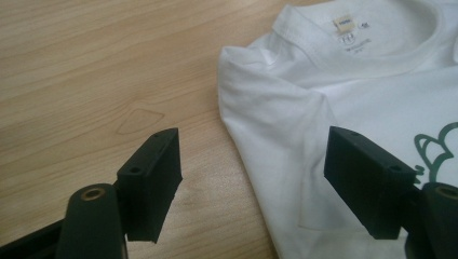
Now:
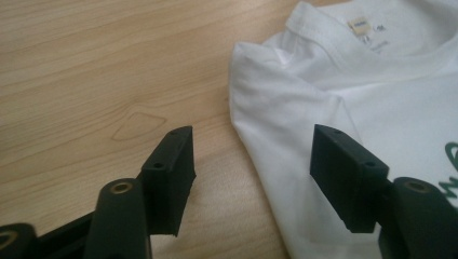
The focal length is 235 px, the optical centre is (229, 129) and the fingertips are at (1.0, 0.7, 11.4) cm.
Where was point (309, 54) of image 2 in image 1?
[291, 56]
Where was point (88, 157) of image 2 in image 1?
[96, 148]
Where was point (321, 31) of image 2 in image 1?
[302, 36]
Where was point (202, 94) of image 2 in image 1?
[196, 91]
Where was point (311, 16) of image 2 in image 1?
[294, 21]
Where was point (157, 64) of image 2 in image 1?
[155, 63]
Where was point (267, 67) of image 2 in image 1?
[248, 70]
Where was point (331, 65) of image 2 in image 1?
[311, 66]
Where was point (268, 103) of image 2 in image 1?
[251, 102]
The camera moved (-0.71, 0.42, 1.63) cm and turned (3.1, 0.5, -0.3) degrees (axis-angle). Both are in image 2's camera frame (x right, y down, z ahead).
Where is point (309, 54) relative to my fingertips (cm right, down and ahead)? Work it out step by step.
Match in image 1: (291, 56)
Lens distortion: small
Without the rotation = (291, 56) rotated by (-3.1, -0.5, 0.3) degrees = (288, 70)
Disparity in x = 288 - 309 = -21 px
Pixels from centre = 288 - 229 = 59 px
Depth = (focal length * move right - pixels from centre * move ahead) / disparity = (235 * (-0.71) - 59 * 1.63) / (-21) = (-166.85 - 96.17) / (-21) = -263.02 / (-21) = 12.5 cm
Right of the camera = (x - centre x) * depth / focal length = (309 - 229) * 12.5 / 235 = 4.3 cm
Down from the camera = (y - centre y) * depth / focal length = (54 - 129) * 12.5 / 235 = -4.0 cm
From the fingertips = (right, down, depth) - fingertips = (4.3, -4.0, 12.5) - (1.0, 0.7, 11.4) = (3.3, -4.7, 1.1) cm
Between the fingers? no
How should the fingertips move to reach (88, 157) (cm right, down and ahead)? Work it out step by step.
Match in image 1: (96, 148)
Lens distortion: small
Without the rotation = (96, 148) rotated by (-3.1, -0.5, 0.3) degrees = (92, 160)
Disparity in x = 92 - 88 = 4 px, too small to triangulate
Depth by eye ~ 12.3 cm
Right of the camera = (x - centre x) * depth / focal length = (88 - 229) * 12.3 / 235 = -7.4 cm
Down from the camera = (y - centre y) * depth / focal length = (157 - 129) * 12.3 / 235 = 1.5 cm
From the fingertips = (right, down, depth) - fingertips = (-7.4, 1.5, 12.3) - (1.0, 0.7, 11.4) = (-8.4, 0.8, 0.9) cm
Between the fingers? no
